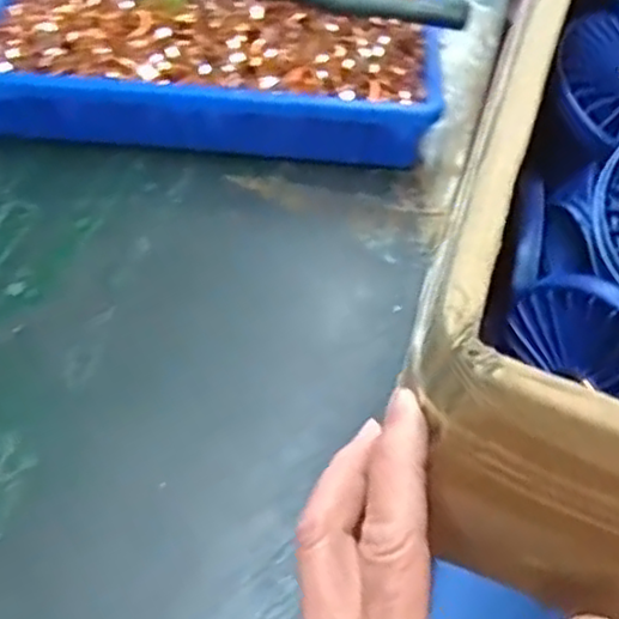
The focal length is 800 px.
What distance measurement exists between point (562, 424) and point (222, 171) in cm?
43.5

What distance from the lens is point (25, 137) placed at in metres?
0.611

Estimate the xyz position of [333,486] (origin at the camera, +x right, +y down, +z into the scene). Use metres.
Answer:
(0.008, 0.062, 0.276)

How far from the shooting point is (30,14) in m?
0.623

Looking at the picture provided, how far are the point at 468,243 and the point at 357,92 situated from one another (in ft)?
1.185

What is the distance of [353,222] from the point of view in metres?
0.572

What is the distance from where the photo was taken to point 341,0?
2.007 feet

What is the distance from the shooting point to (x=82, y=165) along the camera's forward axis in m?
0.606

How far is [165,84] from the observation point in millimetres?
584

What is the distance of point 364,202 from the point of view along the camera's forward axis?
58.6cm

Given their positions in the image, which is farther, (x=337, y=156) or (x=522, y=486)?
(x=337, y=156)

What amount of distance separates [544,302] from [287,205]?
329mm

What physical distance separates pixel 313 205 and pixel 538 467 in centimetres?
37.2

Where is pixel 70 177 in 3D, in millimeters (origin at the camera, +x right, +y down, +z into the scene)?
(-178, -98, 596)

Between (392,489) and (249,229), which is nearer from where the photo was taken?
(392,489)

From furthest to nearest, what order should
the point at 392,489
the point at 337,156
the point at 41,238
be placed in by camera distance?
1. the point at 337,156
2. the point at 41,238
3. the point at 392,489

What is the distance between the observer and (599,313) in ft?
0.838

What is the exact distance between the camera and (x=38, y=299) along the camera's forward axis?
508mm

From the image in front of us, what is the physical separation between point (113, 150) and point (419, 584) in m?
0.472

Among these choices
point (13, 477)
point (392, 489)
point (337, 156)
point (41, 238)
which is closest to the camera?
point (392, 489)

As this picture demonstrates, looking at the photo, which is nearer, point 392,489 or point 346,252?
point 392,489

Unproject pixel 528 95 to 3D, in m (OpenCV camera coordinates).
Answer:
(0.077, -0.075, 0.278)
